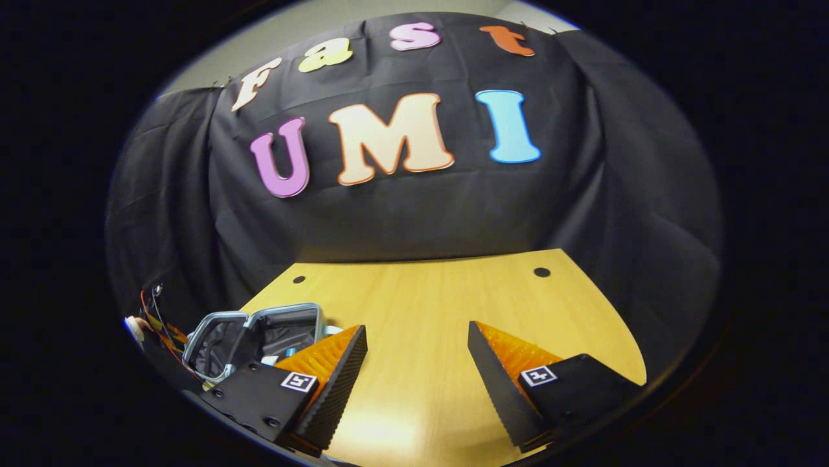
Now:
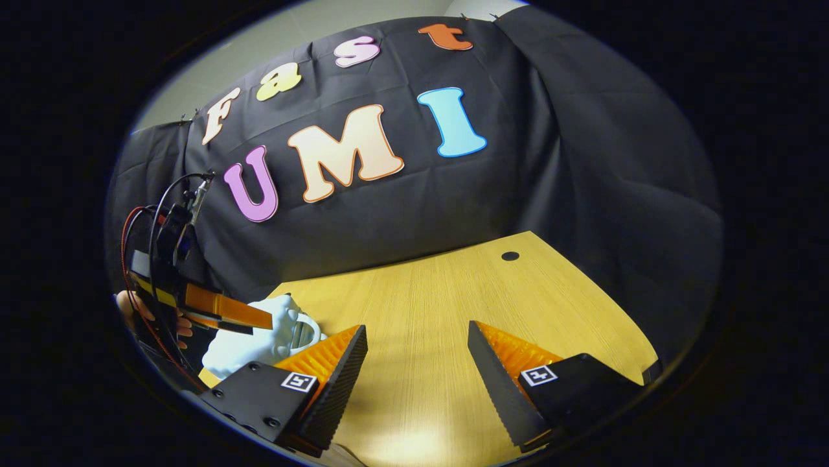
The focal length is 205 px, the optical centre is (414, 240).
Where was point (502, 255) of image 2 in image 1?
[532, 269]
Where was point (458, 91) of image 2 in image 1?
[519, 96]
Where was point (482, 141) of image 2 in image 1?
[536, 152]
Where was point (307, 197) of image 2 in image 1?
[342, 179]
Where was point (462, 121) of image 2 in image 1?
[519, 128]
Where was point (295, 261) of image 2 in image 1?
[314, 244]
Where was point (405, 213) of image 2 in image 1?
[445, 211]
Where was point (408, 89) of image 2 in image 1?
[467, 85]
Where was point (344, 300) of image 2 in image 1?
[366, 294]
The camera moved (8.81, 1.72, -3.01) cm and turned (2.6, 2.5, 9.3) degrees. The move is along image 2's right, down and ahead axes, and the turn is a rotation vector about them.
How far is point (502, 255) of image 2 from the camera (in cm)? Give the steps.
Same point in image 1: (532, 269)
Lens distortion: too large to triangulate
Depth ≈ 64.1 cm
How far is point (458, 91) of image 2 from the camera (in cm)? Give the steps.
Same point in image 1: (519, 96)
Lens distortion: too large to triangulate
Depth ≈ 53.0 cm
